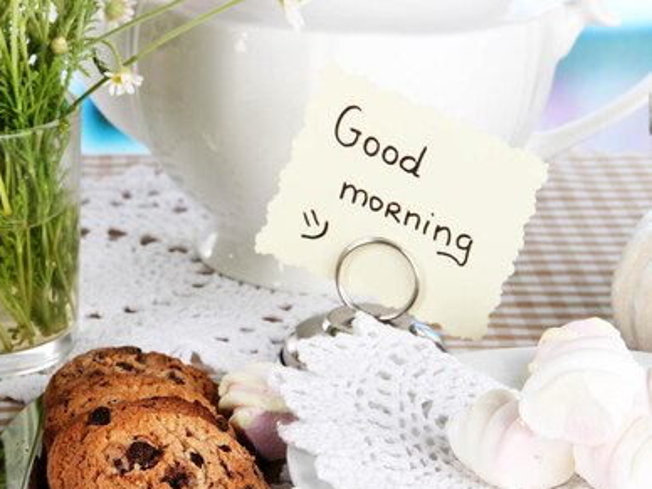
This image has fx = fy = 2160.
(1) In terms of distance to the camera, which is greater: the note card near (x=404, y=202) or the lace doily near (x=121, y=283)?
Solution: The lace doily is the farther one.
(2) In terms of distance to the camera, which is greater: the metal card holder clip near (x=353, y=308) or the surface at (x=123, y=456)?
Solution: The metal card holder clip near (x=353, y=308) is the farther one.
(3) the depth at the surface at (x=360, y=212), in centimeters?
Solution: Maybe 80.3 centimeters.
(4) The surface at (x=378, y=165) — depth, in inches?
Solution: I'd estimate 31.4 inches.
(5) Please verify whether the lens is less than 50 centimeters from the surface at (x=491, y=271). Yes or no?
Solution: No
